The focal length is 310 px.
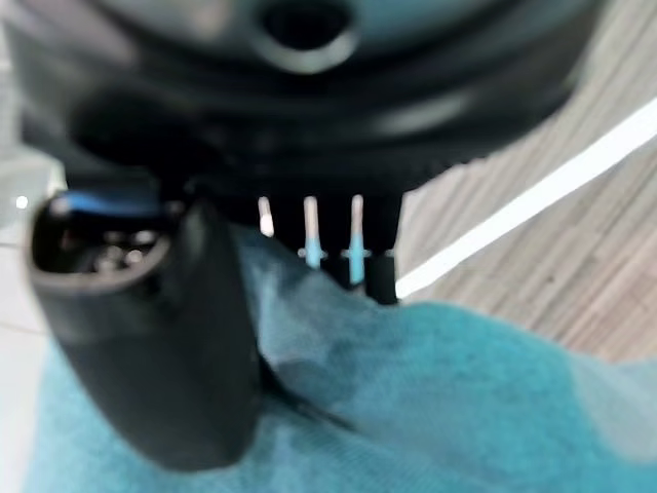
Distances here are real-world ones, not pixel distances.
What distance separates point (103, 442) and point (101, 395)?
0.030 m

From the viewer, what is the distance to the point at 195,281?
67mm

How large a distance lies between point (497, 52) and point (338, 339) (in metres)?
0.084

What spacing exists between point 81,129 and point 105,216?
1.8 centimetres

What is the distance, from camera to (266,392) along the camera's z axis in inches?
3.98

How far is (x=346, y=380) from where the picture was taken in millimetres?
98

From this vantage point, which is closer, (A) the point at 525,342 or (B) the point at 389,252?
(A) the point at 525,342

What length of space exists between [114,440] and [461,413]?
102 mm

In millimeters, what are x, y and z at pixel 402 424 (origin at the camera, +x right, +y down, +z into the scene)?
(24, 53, 96)

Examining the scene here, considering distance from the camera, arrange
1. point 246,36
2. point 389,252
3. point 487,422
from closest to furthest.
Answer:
point 246,36 → point 487,422 → point 389,252

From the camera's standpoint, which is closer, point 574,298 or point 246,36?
point 246,36

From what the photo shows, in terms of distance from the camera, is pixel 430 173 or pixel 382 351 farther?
pixel 382 351

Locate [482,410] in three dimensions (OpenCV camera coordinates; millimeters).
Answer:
(46, 46, 91)

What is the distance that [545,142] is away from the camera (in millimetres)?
843

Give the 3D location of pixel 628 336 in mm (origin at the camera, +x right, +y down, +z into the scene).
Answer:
(545, 145, 548)

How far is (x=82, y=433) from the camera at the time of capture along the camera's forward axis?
91 millimetres

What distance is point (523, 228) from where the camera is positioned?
2.663 ft

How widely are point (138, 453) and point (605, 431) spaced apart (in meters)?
0.130

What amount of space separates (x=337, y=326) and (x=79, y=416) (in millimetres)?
82

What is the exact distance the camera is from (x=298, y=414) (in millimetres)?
100

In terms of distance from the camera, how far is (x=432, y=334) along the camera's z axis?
0.103 m

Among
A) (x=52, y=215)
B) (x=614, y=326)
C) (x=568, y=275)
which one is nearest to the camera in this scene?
(x=52, y=215)

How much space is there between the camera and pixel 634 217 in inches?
23.78
